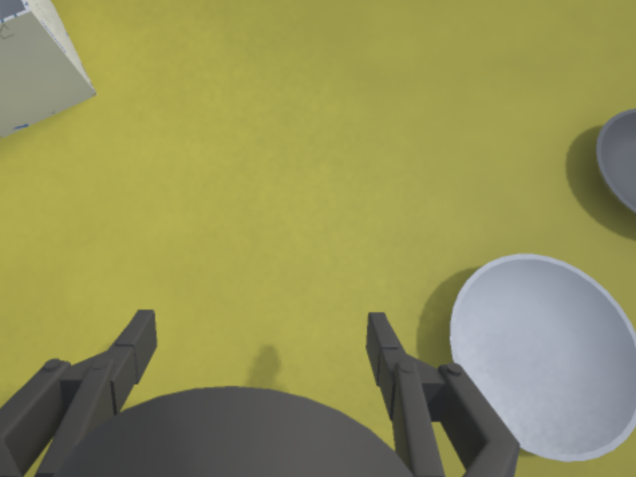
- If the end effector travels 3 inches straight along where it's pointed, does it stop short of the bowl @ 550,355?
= Nope.
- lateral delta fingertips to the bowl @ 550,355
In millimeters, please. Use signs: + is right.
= 168
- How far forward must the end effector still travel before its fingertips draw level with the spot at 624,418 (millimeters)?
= 31
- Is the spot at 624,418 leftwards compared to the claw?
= Nope.
